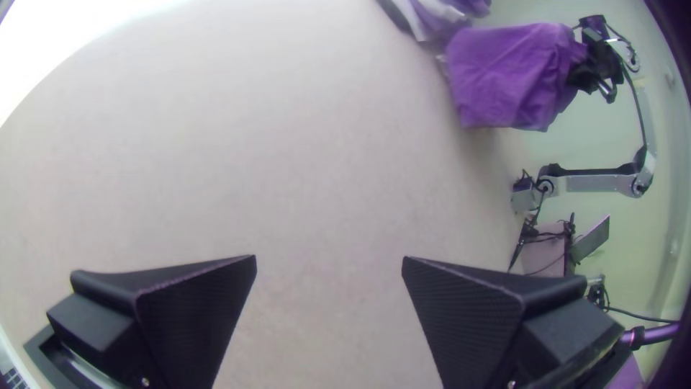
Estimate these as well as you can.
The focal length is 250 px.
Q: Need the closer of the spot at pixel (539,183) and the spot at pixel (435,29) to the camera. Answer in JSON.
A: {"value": "spot at pixel (435,29)"}
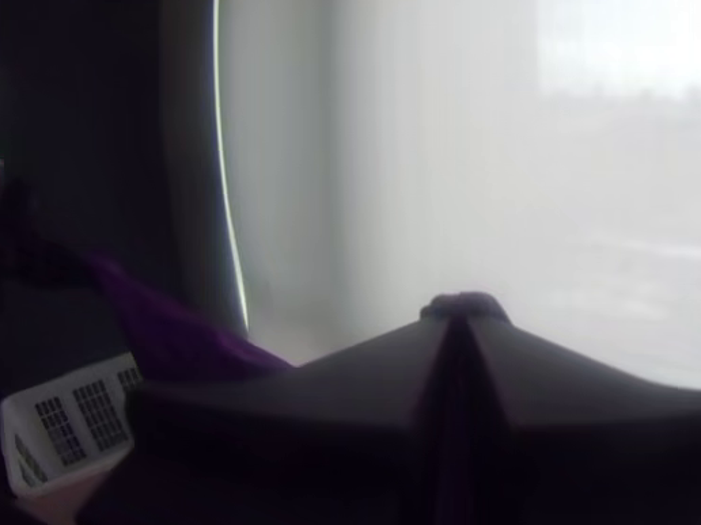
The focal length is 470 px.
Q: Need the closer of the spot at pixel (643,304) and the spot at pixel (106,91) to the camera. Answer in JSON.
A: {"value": "spot at pixel (643,304)"}
